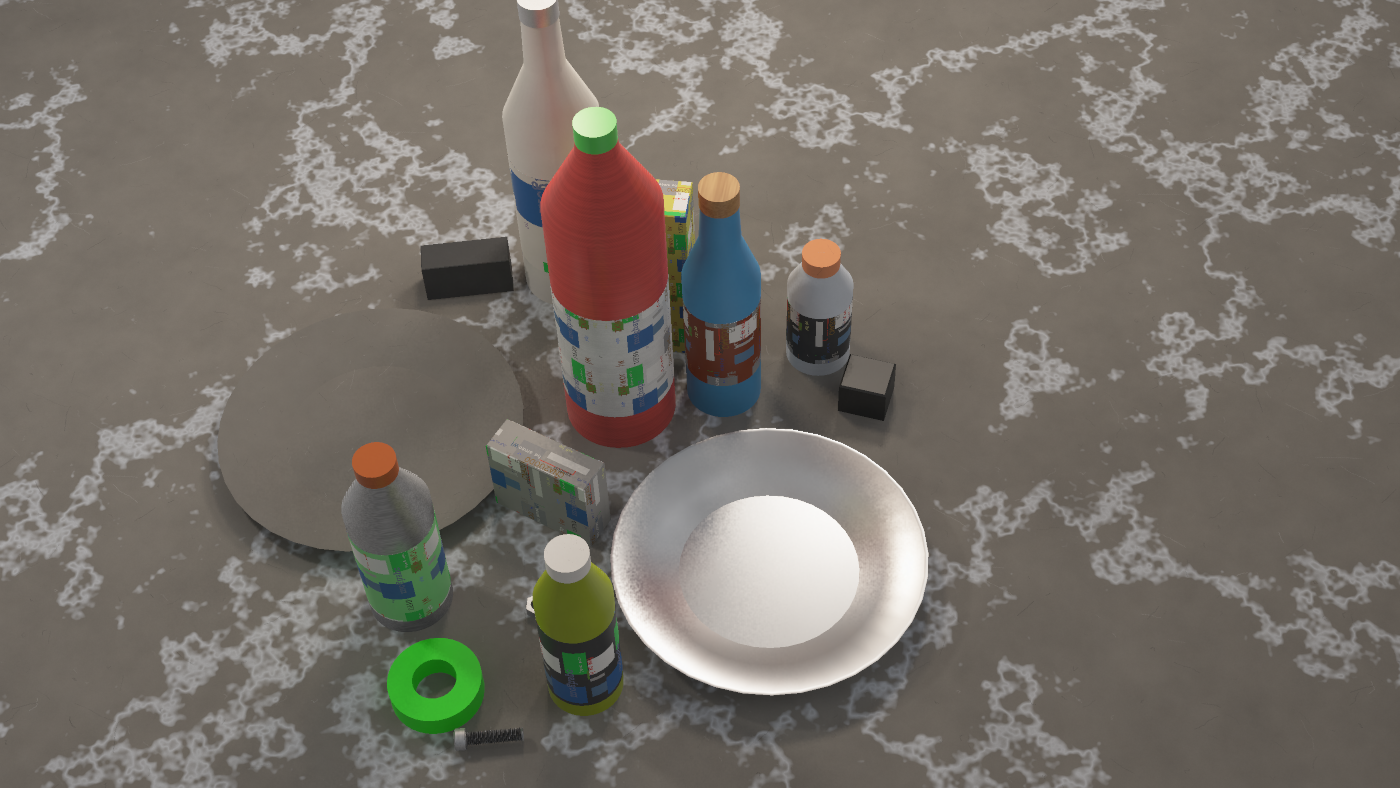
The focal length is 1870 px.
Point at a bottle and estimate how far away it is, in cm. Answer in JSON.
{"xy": [577, 629], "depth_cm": 124.5}
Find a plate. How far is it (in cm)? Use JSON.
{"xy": [769, 561], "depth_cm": 141.0}
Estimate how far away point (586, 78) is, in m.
1.753
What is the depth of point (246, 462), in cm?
146.9
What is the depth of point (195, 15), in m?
1.824
